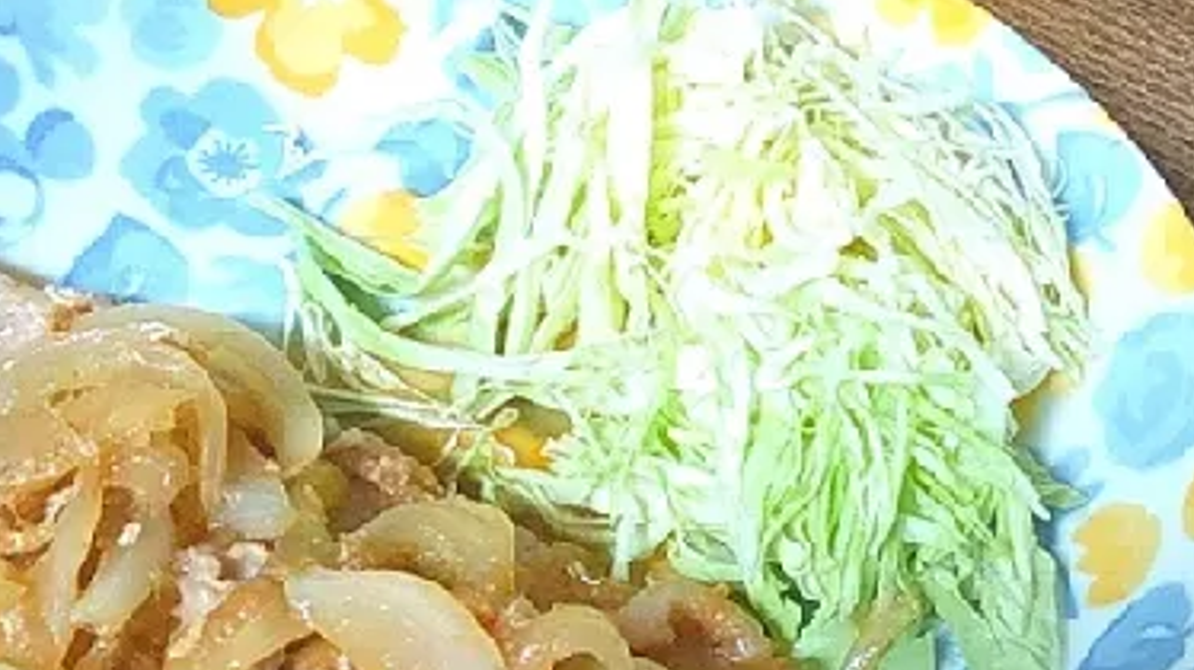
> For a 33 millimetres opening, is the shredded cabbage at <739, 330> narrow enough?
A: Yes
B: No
B
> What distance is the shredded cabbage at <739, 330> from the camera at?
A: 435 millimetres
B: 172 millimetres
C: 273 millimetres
A
